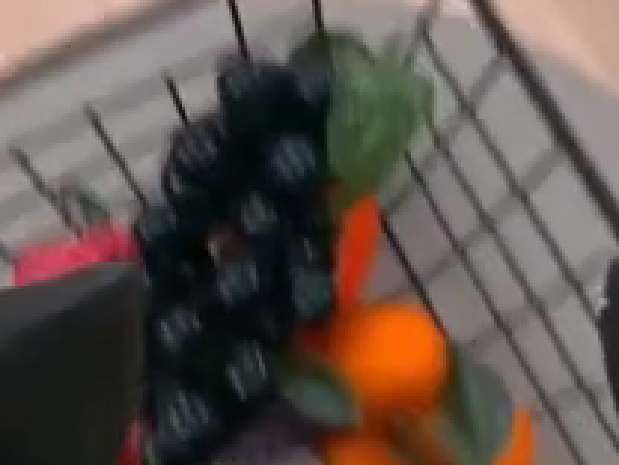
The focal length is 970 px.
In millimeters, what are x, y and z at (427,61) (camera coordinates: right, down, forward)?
(46, -69, 382)

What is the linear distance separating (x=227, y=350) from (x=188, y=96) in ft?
0.474

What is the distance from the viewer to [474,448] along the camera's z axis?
0.288m

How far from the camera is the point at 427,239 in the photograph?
367 mm

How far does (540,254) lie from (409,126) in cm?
9.6

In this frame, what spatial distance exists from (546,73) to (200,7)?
0.141 meters

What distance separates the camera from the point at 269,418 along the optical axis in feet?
0.901

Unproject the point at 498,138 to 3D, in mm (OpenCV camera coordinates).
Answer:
(72, -37, 374)

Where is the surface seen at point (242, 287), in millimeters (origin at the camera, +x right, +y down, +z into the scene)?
(-19, 15, 266)

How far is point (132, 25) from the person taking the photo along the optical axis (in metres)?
0.390

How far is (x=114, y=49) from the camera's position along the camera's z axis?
388 mm

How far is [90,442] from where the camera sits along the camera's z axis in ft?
0.308

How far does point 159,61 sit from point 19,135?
6.4 centimetres

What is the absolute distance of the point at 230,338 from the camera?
26.9 cm

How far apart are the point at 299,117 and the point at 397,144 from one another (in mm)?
36

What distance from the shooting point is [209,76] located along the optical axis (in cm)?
38.4

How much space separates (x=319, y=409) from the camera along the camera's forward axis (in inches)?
10.89
